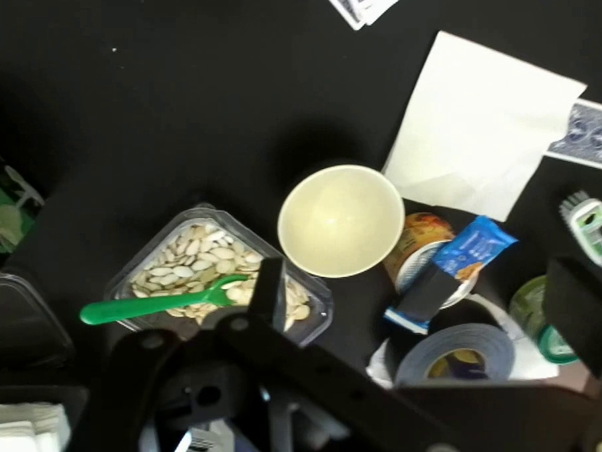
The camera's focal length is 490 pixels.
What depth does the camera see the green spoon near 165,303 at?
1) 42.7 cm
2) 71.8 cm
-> 1
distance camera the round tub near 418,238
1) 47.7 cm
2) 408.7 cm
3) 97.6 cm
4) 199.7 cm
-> 1
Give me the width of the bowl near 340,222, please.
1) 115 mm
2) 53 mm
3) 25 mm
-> 1
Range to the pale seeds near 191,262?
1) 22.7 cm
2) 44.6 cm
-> 2
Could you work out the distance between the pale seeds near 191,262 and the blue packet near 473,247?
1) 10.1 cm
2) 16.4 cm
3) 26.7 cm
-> 3
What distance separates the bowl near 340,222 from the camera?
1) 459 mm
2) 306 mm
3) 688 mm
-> 1
